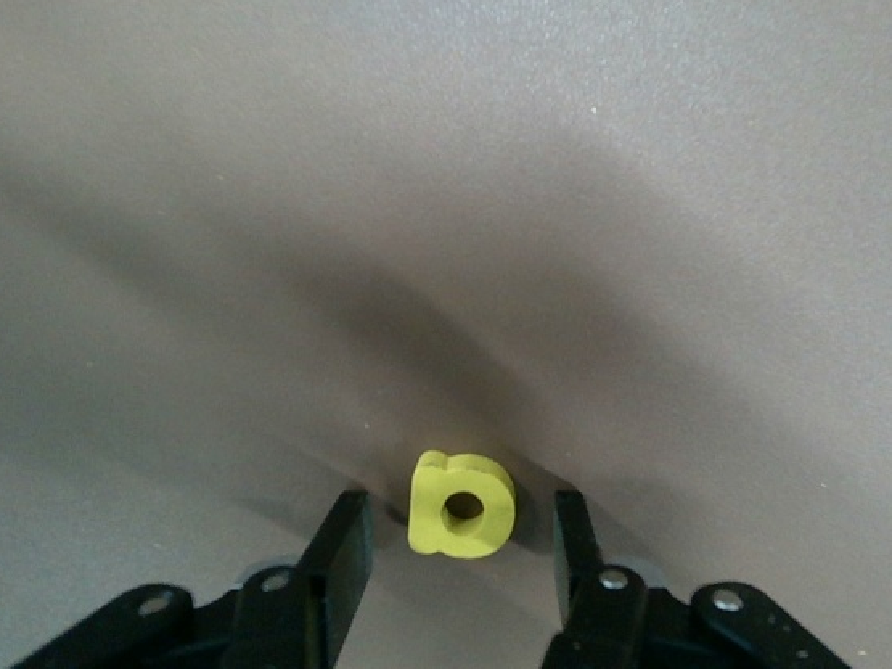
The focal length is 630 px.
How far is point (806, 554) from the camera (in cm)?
15.6
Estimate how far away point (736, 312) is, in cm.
14.1
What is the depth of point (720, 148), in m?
0.13
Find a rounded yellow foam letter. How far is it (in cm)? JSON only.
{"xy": [463, 492], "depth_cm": 15.3}
